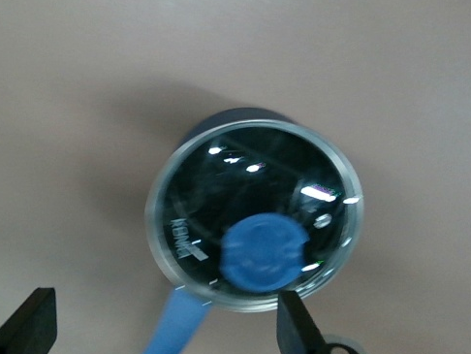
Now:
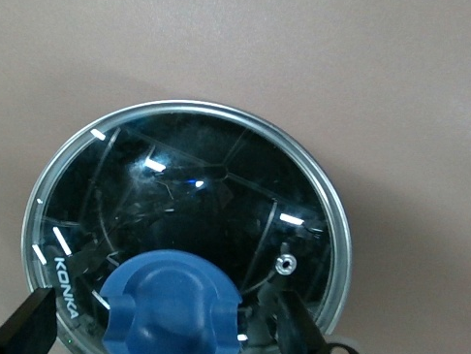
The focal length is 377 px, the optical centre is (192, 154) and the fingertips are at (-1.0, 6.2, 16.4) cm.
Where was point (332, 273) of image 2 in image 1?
[346, 227]
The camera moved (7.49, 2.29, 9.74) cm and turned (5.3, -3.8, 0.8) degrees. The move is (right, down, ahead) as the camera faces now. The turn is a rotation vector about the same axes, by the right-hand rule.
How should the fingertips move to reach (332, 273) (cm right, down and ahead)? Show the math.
In image 1: (346, 227)
Lens distortion: small
Corrected for the turn = (346, 227) rotated by (-5.3, 3.8, -0.8) degrees = (381, 264)
Parallax in x = 381 - 332 = 49 px
Pixels from centre = 381 - 192 = 189 px
Depth = (focal length · move right - pixels from centre · move ahead) / parallax = (377 · 7.49 - 189 · 9.74) / 49 = (2823.73 - 1840.86) / 49 = 982.87 / 49 = 20.1 cm
Right of the camera = (x - centre x) · depth / focal length = (332 - 192) · 20.1 / 377 = 7.5 cm
Down from the camera = (y - centre y) · depth / focal length = (273 - 154) · 20.1 / 377 = 6.3 cm
Offset = (right, down, depth) - fingertips = (7.5, 6.3, 20.1) - (-1.0, 6.2, 16.4) = (8.5, 0.1, 3.7) cm
Between the fingers? no
